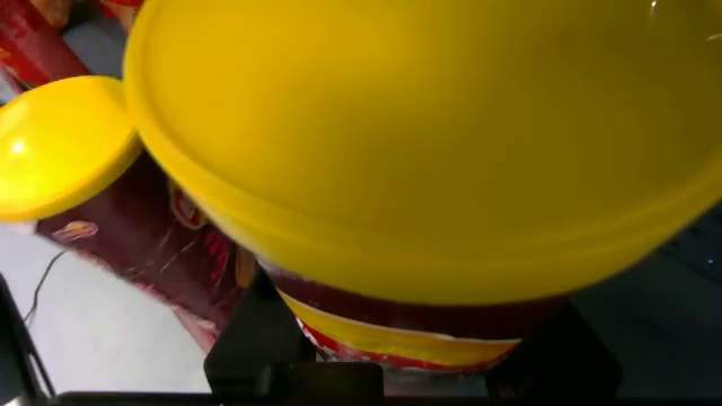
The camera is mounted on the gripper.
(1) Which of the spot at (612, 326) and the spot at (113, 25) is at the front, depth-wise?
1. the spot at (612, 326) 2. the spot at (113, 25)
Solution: 1
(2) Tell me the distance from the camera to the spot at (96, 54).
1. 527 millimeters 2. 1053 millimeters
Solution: 1
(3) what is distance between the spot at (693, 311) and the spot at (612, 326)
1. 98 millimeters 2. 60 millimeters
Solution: 2
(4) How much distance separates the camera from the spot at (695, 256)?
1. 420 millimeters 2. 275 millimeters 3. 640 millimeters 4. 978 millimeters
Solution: 2
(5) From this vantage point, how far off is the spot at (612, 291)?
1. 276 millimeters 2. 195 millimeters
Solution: 1
